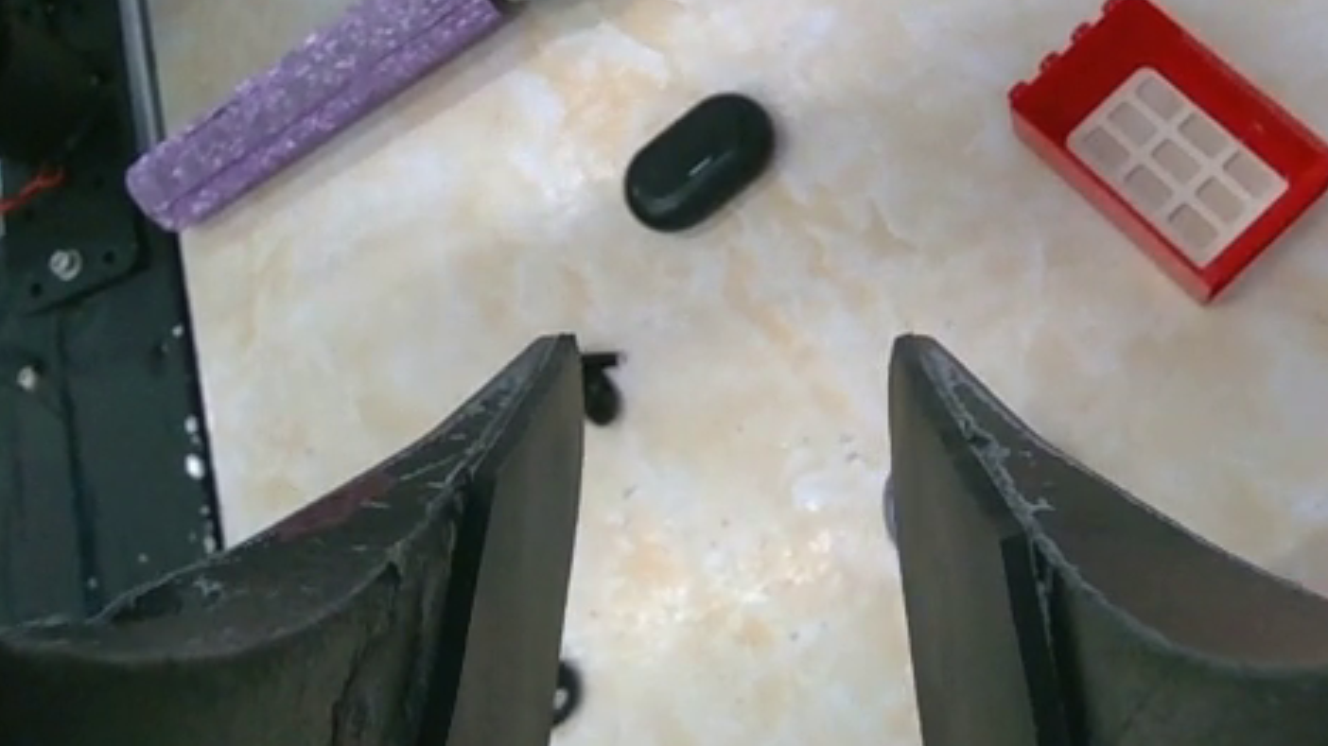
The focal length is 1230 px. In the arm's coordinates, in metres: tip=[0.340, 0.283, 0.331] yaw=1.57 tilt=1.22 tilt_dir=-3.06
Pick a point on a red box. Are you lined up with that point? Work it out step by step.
Red box: at (1147, 123)
Spot straight below the gripper: (944, 542)
Offset right in the picture ≈ 0.085 m
Offset up in the picture ≈ 0.151 m
Picture right, in the arm's axes = (cos(yaw), sin(yaw)) = (cos(1.57), sin(1.57)) = (0.001, 1.000)
Picture up, in the arm's axes = (-sin(yaw), cos(yaw)) = (-1.000, 0.001)
Move = offset right × picture right + offset up × picture up = 0.085 × (0.001, 1.000) + 0.151 × (-1.000, 0.001) = (-0.151, 0.085) m
Target = tip + move = (0.340, 0.283) + (-0.151, 0.085) = (0.189, 0.368) m
Length of the move = √((-0.151)² + 0.085²) = 0.173 m
Lined up (within 0.02 m)? 0.173 ≥ 0.02, so no
